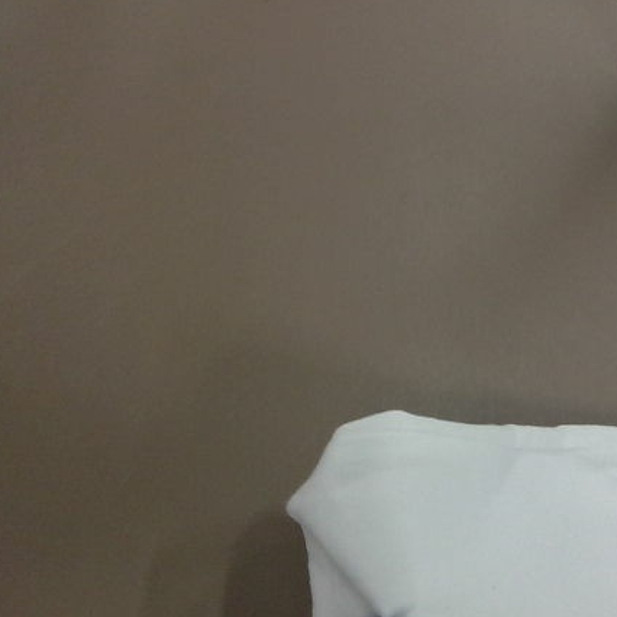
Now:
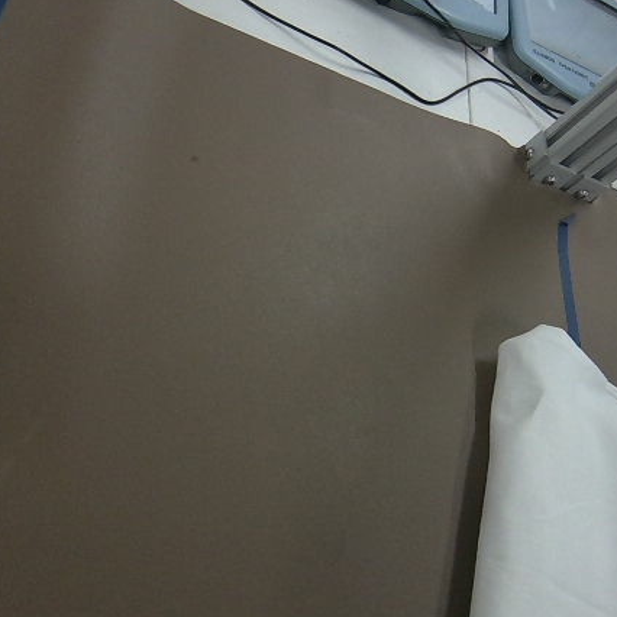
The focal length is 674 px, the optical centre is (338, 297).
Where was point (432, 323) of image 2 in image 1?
[555, 214]
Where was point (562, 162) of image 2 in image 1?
out of view
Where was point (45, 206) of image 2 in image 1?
[80, 28]
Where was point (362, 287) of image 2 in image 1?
[466, 162]
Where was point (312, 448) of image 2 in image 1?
[383, 339]
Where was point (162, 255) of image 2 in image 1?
[215, 96]
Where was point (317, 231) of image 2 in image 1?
[413, 92]
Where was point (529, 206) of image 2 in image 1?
out of view
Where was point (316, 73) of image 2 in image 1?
out of view
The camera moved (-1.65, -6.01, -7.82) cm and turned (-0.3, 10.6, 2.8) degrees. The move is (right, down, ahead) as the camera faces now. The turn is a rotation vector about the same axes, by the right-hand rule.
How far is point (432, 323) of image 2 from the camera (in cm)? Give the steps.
Same point in image 1: (555, 214)
Lens distortion: small
Without the rotation = (555, 214) rotated by (0.3, -10.6, -2.8) degrees = (420, 207)
Parallax in y = 207 - 323 = -116 px
Pixels from centre = 207 - 297 = -90 px
Depth = (focal length * move down - pixels from centre * move ahead) / parallax = (674 * (-6.01) - (-90) * (-7.82)) / (-116) = (-4050.74 - 703.8) / (-116) = -4754.54 / (-116) = 41.0 cm
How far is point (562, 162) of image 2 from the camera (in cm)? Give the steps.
Same point in image 1: out of view, so can't triangulate
Depth ~ 49.5 cm
